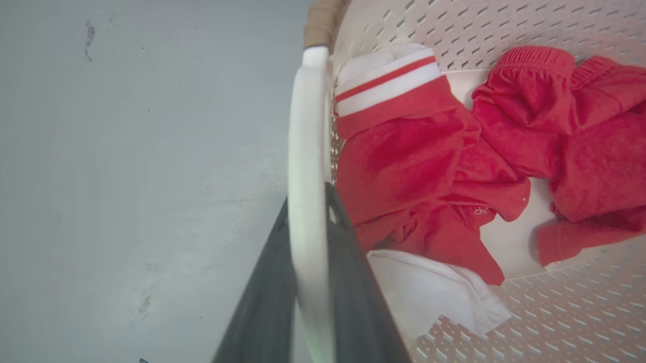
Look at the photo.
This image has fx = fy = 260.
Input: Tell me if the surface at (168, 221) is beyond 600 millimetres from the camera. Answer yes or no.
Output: no
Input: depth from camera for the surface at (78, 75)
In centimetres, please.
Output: Around 26.0 centimetres.
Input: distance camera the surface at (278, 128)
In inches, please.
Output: It's 10.1 inches away.
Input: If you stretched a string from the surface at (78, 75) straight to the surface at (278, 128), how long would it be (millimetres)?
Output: approx 229 millimetres
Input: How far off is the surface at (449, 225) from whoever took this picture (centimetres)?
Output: Estimated at 21.1 centimetres.
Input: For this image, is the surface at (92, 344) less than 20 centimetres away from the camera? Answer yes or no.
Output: no
